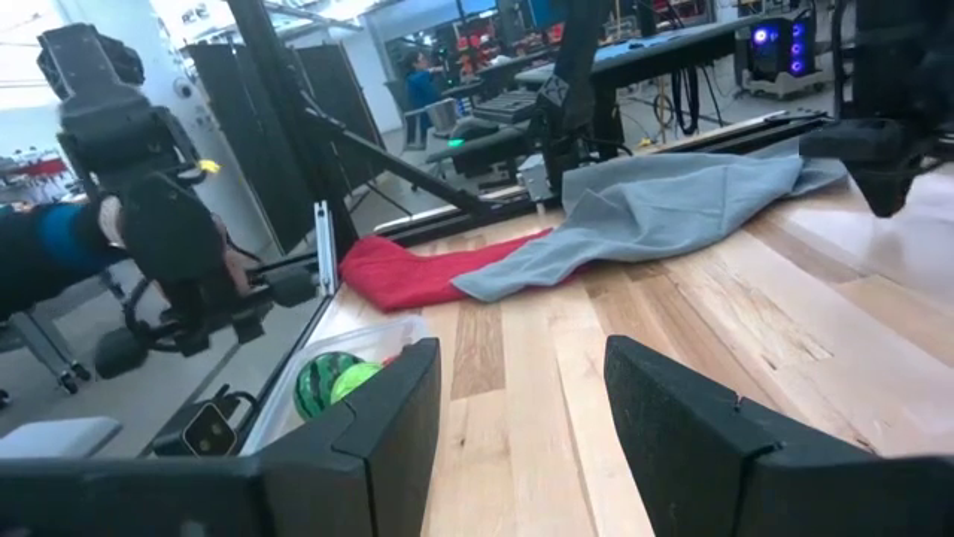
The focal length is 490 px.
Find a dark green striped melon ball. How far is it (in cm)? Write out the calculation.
Pixel: (322, 370)
Edges: (298, 410), (342, 352)
Span in pixels = √((342 - 298)² + (410 - 352)²) = 73 px
Physical span ≈ 5.2 cm
Distance from the camera = focal length · physical span / span in pixels = 490 · 5.2 / 73 = 34.9 cm
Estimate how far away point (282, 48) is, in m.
0.670
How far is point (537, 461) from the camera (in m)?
0.304
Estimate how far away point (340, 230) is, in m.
0.746
